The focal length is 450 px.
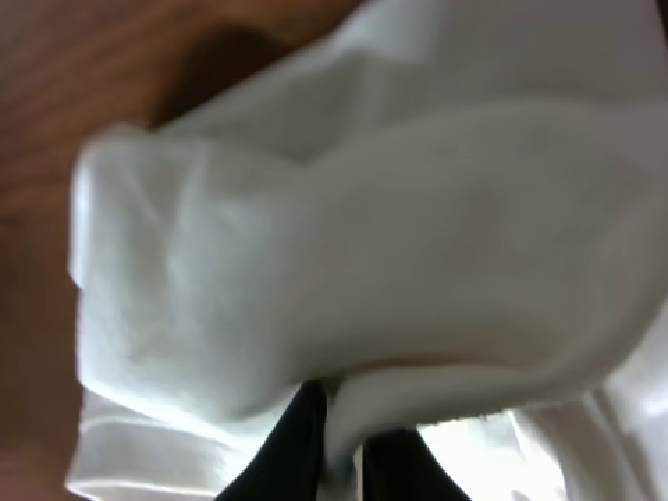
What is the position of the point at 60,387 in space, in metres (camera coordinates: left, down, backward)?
(0.184, 0.092, -0.307)

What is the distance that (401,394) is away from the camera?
119 mm

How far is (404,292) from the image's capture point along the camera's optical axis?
0.136 meters

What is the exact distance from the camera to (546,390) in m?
0.125

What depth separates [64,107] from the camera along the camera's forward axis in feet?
0.684

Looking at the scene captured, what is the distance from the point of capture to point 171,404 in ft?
0.513

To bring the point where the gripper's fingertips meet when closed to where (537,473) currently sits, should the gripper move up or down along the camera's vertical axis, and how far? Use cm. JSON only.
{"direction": "down", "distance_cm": 3.5}

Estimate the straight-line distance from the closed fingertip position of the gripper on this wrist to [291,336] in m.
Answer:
0.054

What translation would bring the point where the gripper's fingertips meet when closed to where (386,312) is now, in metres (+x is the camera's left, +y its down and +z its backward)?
(-0.014, -0.016, -0.042)

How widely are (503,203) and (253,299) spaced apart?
0.083m

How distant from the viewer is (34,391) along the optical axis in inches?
13.04

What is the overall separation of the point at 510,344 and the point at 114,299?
129mm

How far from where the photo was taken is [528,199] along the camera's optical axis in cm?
12.0

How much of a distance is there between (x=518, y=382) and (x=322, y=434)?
0.071 m

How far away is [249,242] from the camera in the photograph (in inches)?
5.83

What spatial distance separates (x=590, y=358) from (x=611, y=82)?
0.237 feet

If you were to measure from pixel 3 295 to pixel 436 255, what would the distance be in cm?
30.3

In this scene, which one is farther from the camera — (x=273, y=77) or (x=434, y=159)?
(x=273, y=77)

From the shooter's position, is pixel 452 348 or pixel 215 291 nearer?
pixel 452 348

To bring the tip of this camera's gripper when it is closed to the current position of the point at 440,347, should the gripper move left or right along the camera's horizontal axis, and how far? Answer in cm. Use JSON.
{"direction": "right", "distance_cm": 2.9}

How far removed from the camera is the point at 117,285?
0.156 m

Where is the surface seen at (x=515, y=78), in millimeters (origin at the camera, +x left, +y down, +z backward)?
(-45, -43, -111)

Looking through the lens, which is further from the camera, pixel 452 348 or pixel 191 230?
pixel 191 230

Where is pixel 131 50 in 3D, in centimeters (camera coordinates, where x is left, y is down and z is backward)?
(7.9, -7.8, -17.7)

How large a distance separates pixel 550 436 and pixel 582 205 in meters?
0.071
